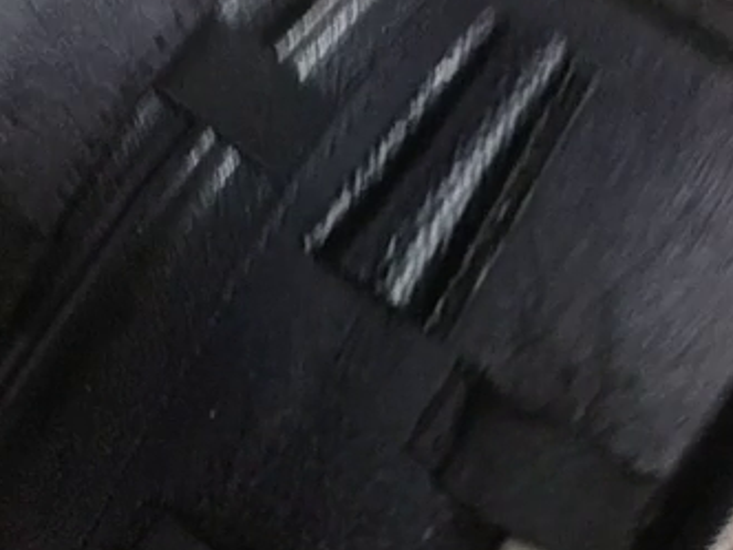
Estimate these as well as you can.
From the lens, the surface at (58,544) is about 0.125 meters away.
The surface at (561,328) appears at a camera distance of 0.118 meters.
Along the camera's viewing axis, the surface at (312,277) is 0.127 meters out.
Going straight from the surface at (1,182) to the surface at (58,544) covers 0.065 meters.
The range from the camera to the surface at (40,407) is 0.128 meters.
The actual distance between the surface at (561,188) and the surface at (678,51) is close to 0.035 meters.
